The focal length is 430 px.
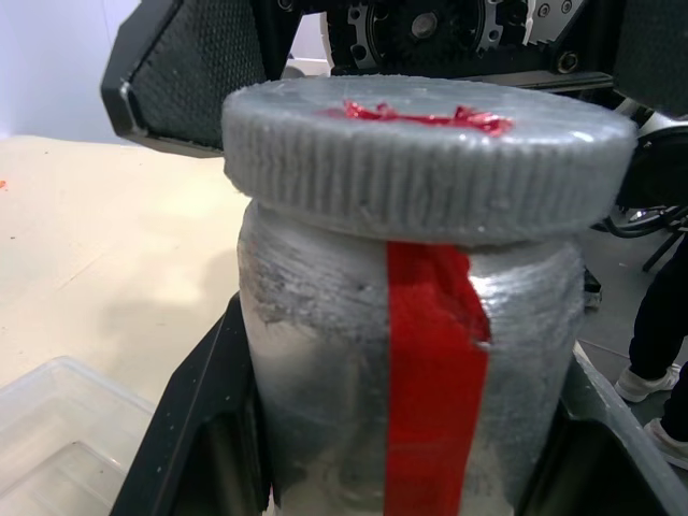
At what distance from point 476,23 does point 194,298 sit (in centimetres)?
28.7

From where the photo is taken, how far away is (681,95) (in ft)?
0.232

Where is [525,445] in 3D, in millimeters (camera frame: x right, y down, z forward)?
(25, 26, 59)

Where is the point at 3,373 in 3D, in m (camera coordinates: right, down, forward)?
(-0.202, 0.067, 0.248)

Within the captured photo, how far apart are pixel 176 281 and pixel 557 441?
0.337 m

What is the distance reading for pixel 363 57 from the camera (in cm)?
11.5

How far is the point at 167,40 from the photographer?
61mm

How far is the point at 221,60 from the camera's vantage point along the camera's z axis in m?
0.071

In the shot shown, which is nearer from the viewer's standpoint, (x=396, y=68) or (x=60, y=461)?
(x=396, y=68)

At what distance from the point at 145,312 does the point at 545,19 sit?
0.304m

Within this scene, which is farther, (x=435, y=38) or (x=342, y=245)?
(x=435, y=38)

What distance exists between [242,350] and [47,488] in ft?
0.643

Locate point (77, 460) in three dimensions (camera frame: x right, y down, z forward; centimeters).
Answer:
(-13.0, 9.8, 20.4)

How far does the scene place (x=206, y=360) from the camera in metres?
0.067

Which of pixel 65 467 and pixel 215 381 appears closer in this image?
pixel 215 381

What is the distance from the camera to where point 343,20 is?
0.113 meters

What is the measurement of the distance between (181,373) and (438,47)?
3.90 inches

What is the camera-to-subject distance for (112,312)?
1.019 ft

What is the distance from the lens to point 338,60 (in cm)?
11.8

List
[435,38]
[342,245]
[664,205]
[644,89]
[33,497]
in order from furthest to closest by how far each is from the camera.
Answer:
1. [664,205]
2. [33,497]
3. [435,38]
4. [644,89]
5. [342,245]

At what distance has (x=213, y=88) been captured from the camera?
0.071 m

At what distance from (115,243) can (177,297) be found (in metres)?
0.124

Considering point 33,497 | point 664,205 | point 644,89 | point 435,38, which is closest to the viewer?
point 644,89
